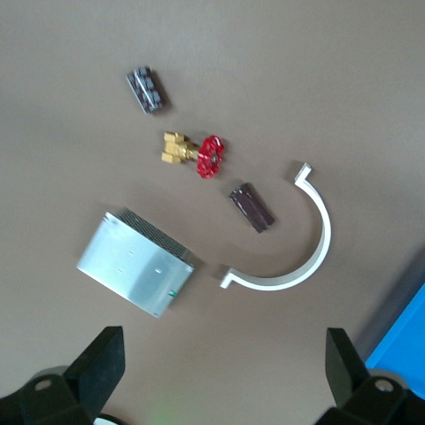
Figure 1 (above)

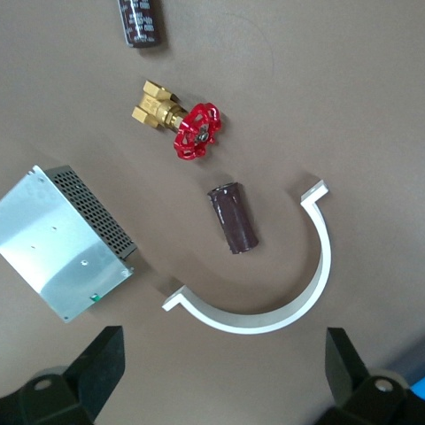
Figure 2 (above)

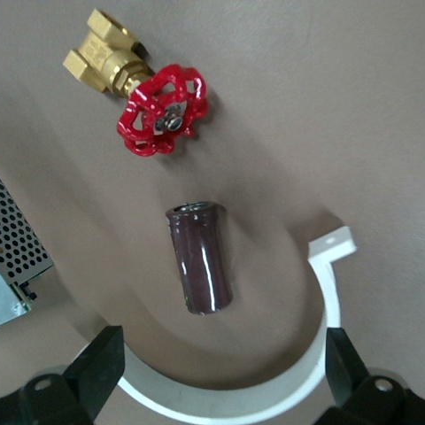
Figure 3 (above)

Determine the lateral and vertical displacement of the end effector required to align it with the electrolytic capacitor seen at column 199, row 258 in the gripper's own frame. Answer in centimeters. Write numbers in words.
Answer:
left by two centimetres, up by four centimetres
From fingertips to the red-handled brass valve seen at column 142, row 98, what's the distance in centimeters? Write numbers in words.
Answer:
twelve centimetres
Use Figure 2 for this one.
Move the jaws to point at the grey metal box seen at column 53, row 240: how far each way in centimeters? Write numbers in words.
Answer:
left by seventeen centimetres, up by three centimetres
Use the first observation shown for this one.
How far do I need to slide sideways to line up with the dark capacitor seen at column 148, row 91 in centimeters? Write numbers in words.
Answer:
left by ten centimetres
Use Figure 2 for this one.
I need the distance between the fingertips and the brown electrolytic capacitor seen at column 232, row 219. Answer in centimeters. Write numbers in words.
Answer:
sixteen centimetres
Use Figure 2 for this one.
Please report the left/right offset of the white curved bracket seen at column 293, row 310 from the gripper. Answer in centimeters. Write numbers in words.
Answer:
right by six centimetres
